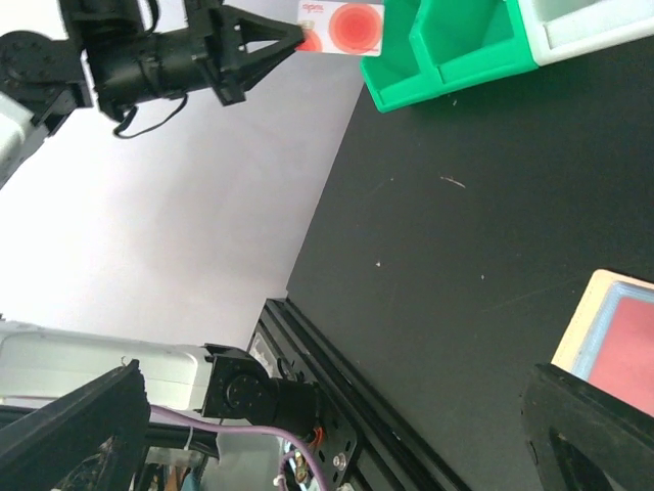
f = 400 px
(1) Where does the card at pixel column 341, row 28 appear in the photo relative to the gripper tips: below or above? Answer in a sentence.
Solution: The card at pixel column 341, row 28 appears above the gripper tips in the photo.
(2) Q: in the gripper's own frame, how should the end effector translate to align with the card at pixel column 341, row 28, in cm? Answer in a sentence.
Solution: 0.9 centimeters right and 9.4 centimeters up should do it.
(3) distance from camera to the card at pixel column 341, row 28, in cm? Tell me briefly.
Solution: Looks like 38.9 centimeters.
